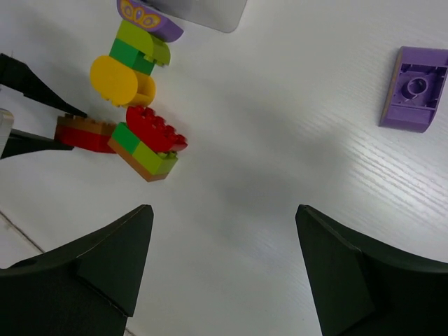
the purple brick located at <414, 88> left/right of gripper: Right
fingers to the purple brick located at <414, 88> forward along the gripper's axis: 9.8cm
